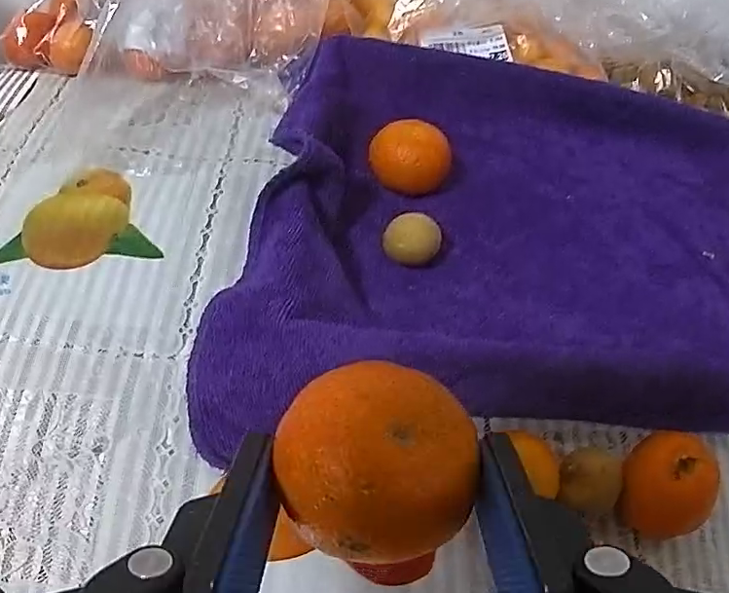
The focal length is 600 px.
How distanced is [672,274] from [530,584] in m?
0.263

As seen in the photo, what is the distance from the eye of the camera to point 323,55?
31.3 centimetres

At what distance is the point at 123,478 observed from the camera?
198 mm

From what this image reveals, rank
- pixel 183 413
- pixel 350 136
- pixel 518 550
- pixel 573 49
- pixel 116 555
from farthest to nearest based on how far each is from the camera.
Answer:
pixel 573 49 → pixel 350 136 → pixel 183 413 → pixel 116 555 → pixel 518 550

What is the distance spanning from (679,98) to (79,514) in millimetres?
434

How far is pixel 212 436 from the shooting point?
0.203 metres

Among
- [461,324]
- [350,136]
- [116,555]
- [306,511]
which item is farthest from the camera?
[350,136]

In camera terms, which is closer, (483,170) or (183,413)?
(183,413)

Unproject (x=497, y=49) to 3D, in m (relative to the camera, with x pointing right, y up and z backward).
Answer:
(0.086, 0.160, -0.358)

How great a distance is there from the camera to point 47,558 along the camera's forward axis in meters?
0.174

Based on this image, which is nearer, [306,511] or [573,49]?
[306,511]

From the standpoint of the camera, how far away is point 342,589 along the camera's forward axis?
0.606 feet

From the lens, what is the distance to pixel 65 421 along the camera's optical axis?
0.679 feet

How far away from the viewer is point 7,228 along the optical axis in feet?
0.844

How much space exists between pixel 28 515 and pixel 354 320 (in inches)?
5.71

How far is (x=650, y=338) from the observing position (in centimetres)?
26.0

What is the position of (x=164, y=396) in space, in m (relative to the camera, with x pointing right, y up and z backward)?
(-0.077, -0.039, -0.221)

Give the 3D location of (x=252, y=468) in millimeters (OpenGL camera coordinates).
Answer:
(-20, -31, -102)

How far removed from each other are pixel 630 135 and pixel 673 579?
0.271 m

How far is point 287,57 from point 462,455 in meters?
0.285

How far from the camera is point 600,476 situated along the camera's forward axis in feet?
0.642

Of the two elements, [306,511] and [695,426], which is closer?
[306,511]

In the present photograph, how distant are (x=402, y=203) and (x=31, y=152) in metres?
0.207
